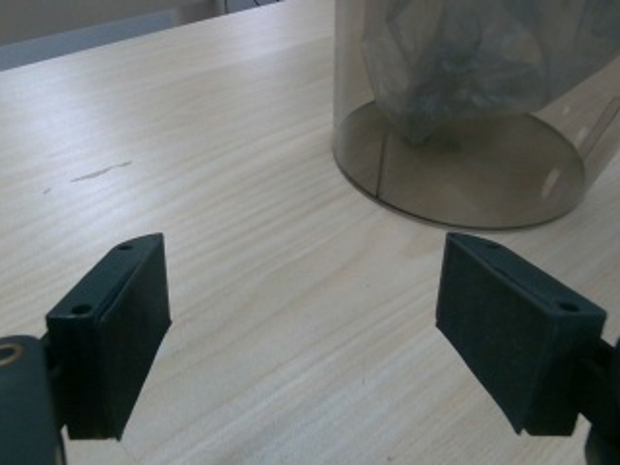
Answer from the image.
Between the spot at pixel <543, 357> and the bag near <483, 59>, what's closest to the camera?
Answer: the spot at pixel <543, 357>
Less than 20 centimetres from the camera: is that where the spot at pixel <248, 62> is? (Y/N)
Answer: N
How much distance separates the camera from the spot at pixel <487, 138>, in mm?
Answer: 172 millimetres
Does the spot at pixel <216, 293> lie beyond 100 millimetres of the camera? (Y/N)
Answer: Y
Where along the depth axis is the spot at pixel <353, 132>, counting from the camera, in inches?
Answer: 8.6 inches
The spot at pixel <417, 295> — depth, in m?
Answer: 0.184 metres
